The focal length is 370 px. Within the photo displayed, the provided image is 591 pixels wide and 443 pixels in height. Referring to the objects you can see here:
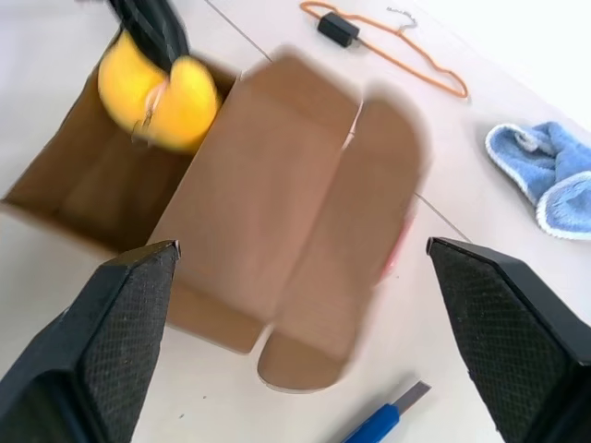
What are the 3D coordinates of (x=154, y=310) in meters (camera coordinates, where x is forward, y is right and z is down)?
(0.085, -0.032, 0.021)

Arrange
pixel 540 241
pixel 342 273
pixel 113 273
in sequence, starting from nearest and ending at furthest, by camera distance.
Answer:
pixel 113 273 < pixel 342 273 < pixel 540 241

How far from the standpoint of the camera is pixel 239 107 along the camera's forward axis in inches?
8.96

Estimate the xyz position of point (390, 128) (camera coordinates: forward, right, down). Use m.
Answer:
(0.227, 0.062, -0.058)

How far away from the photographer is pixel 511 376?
6.7cm

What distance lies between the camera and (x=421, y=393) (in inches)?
10.83

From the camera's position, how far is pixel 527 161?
1.560 feet

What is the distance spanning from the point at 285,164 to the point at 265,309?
0.281ft

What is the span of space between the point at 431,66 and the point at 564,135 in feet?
0.668

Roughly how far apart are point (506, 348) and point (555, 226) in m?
0.454

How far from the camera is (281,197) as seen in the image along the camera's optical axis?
21.5 cm

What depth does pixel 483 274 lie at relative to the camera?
7.6 centimetres

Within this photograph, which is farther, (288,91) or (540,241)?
(540,241)

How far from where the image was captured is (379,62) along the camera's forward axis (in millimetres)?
508

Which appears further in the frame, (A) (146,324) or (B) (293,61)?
(B) (293,61)

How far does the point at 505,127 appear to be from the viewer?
48.7 centimetres

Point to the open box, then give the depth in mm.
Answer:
[268, 212], 211 mm
